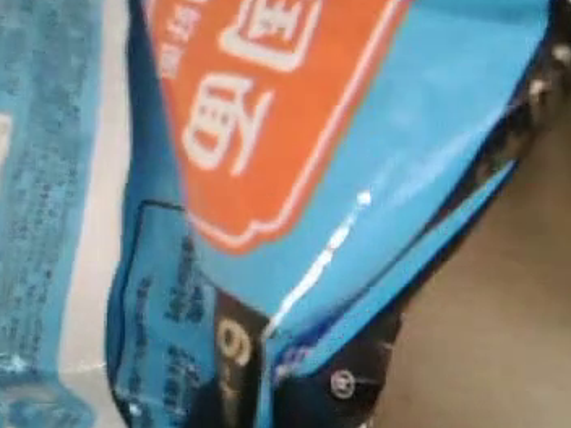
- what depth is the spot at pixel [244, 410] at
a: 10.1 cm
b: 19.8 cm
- a
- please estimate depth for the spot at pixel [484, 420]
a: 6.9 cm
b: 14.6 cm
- b
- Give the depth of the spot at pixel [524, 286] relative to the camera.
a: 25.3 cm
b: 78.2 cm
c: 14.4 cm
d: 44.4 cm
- c
